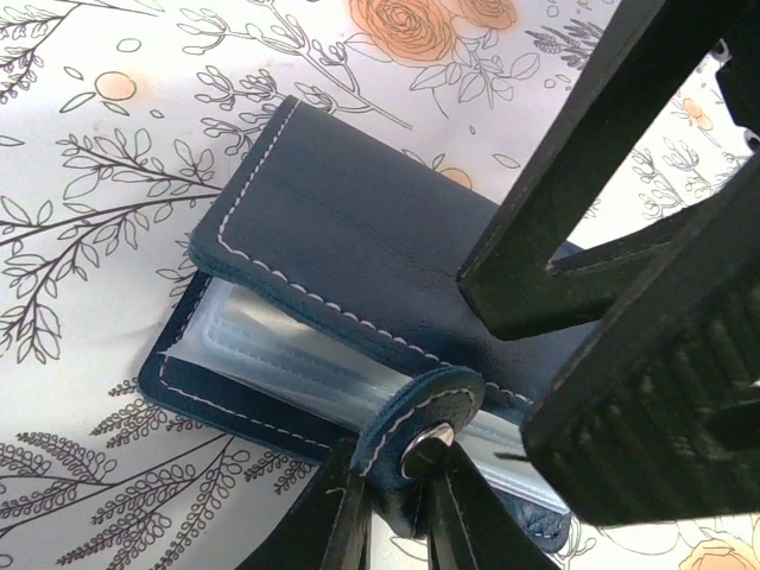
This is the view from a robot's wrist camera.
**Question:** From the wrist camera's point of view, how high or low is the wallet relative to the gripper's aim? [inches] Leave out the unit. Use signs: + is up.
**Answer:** 1.4

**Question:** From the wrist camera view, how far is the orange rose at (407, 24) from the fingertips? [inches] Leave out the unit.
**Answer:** 5.7

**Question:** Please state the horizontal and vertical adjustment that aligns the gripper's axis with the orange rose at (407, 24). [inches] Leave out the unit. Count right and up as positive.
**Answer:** 0.1, 3.1

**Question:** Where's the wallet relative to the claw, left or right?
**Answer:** left

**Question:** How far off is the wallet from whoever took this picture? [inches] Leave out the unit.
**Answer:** 2.9

